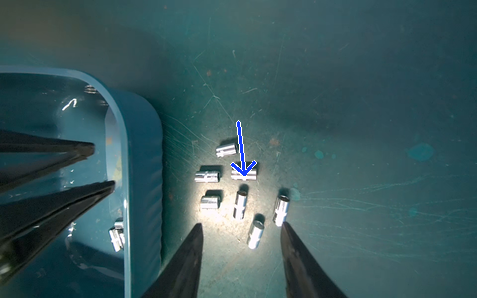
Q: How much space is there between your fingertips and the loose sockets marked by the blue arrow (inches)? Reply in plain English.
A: The loose sockets marked by the blue arrow sits 3.1 in from the gripper's fingertips.
